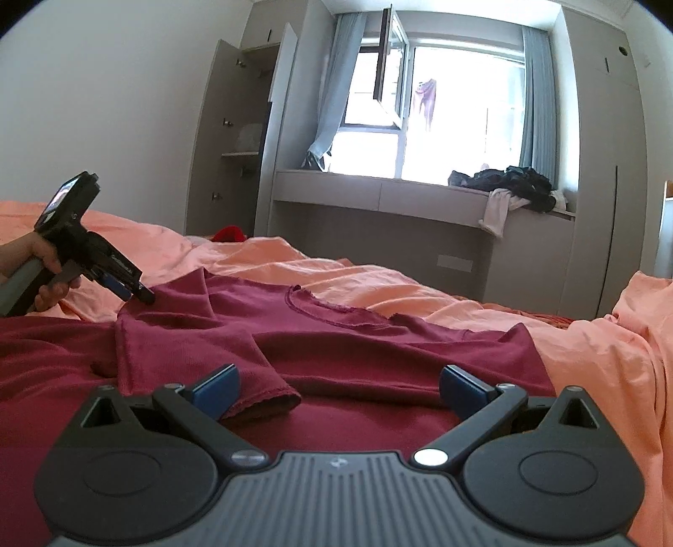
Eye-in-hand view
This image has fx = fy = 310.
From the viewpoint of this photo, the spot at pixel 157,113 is 143 centimetres away.
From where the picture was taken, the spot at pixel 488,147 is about 223 centimetres away.
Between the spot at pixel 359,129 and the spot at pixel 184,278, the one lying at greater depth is the spot at pixel 359,129.
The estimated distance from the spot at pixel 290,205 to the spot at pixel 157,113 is 112 centimetres.
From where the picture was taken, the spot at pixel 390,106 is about 187 centimetres away.
